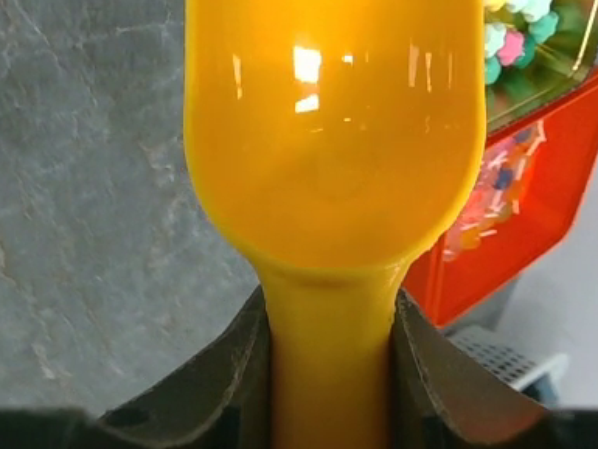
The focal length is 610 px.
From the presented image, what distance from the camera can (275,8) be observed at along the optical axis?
112mm

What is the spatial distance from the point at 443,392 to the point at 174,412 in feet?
0.115

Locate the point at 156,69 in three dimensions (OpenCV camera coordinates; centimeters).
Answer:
(-6.5, -7.1, 28.0)

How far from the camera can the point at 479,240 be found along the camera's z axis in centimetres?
55.4

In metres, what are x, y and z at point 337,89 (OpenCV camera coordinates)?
(0.007, -0.025, 0.112)

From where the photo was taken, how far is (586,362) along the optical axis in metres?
0.681

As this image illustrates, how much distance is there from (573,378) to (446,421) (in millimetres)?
725

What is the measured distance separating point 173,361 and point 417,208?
1.080 feet

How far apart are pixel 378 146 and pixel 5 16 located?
0.184 meters

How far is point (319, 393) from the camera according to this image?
11.1 cm

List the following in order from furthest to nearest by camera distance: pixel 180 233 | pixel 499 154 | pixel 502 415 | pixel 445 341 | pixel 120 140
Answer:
pixel 499 154 → pixel 180 233 → pixel 120 140 → pixel 445 341 → pixel 502 415

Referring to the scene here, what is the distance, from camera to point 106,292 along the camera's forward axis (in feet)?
1.119

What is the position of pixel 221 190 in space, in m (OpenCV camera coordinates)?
(-0.014, -0.006, 0.113)

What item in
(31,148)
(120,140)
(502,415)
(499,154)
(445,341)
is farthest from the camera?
(499,154)

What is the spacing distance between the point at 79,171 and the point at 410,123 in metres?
0.214

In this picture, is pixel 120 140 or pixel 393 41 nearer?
pixel 393 41

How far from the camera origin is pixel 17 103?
253 mm

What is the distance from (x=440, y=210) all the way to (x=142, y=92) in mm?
205

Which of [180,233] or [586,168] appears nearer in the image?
[180,233]

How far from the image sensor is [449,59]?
11.3 cm

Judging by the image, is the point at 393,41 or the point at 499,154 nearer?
the point at 393,41

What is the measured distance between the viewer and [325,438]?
112 mm

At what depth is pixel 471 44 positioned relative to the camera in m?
0.114
